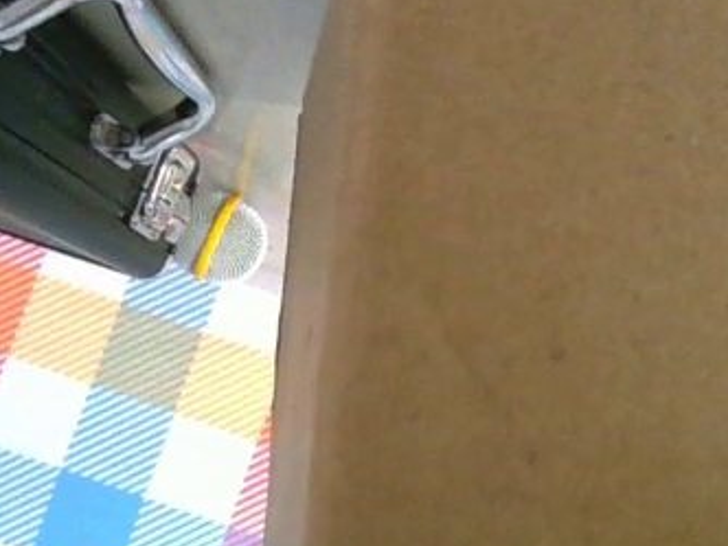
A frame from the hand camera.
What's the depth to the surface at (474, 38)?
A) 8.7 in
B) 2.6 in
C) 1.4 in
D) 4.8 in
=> B
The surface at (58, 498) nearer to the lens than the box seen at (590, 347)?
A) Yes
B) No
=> B
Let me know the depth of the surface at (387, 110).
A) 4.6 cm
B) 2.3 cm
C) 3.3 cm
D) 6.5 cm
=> D
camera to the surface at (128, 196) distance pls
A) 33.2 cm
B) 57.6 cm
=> A
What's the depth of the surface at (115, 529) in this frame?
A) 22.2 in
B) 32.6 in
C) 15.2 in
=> B
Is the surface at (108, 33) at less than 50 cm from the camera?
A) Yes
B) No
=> A
